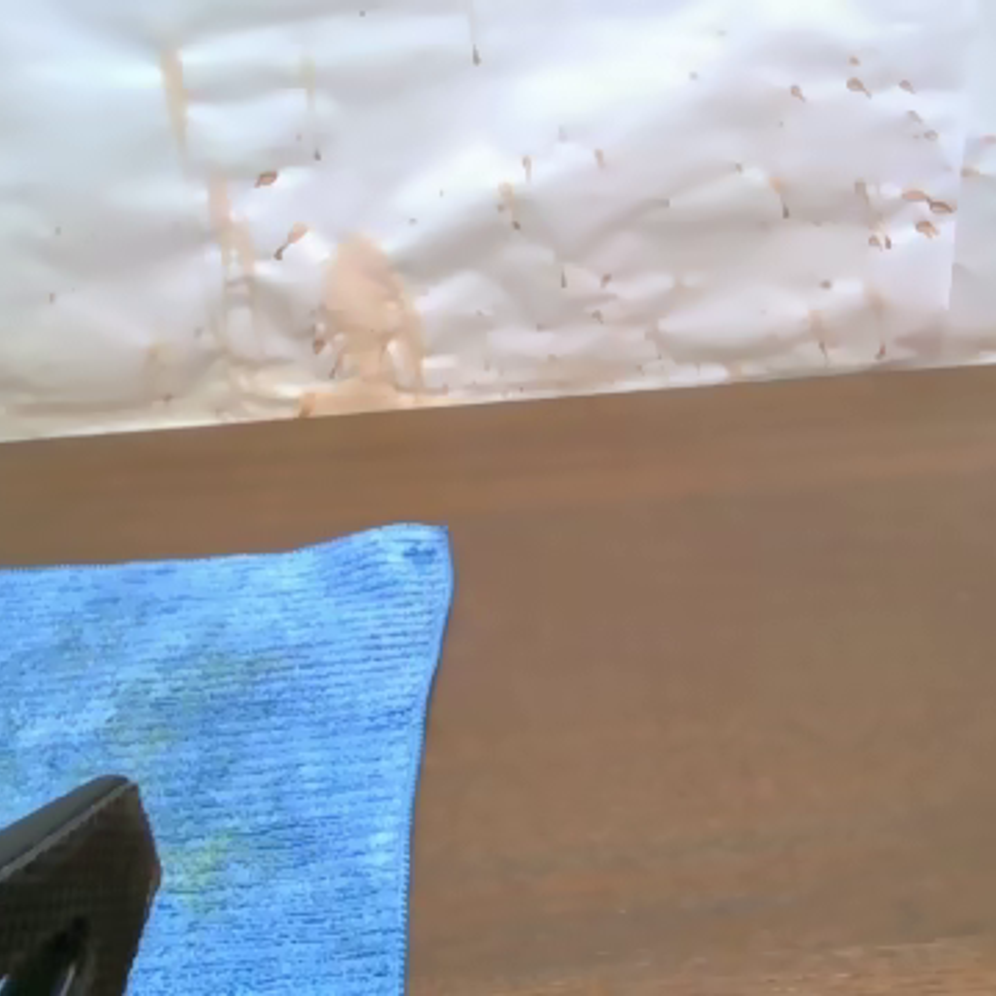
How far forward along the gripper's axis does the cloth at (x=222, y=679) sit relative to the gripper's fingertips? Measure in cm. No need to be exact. 22 cm.
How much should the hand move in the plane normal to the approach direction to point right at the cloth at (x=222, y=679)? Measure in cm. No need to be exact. Left: 16 cm, down: 16 cm.
